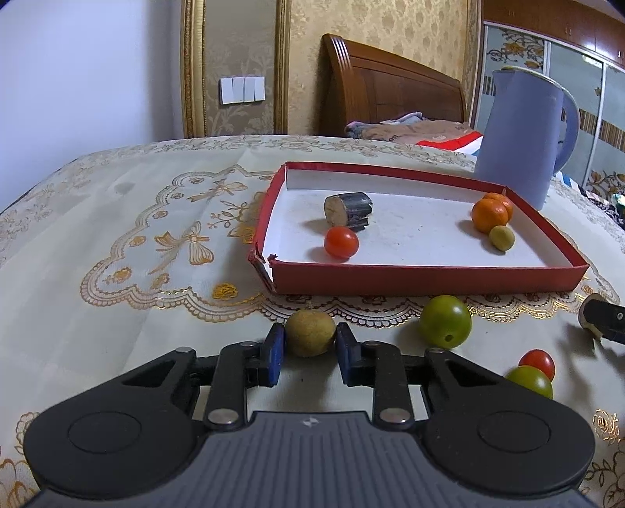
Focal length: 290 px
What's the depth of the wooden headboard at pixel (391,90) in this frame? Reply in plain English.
Relative to the camera, the wooden headboard at pixel (391,90) sits at a depth of 1.331 m.
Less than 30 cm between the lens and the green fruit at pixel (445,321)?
Yes.
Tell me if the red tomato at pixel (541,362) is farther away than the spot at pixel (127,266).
No.
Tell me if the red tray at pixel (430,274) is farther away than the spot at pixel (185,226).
No.
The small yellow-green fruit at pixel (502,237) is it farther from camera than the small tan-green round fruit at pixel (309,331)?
Yes.
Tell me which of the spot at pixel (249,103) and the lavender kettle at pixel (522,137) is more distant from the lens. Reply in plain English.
Of the spot at pixel (249,103) and the lavender kettle at pixel (522,137), the camera is farther from the spot at pixel (249,103).
